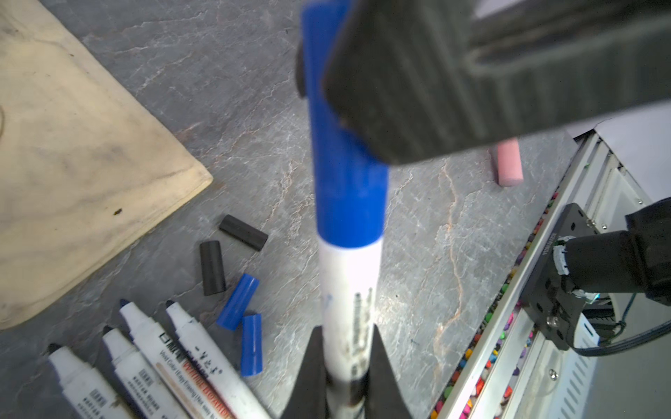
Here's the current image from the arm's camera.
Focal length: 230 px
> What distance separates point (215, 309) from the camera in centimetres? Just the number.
16.5
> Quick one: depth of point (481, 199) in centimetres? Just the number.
28.9
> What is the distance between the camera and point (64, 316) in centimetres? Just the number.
14.0
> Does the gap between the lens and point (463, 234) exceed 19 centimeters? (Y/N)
Y
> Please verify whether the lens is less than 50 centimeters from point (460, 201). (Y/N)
Y
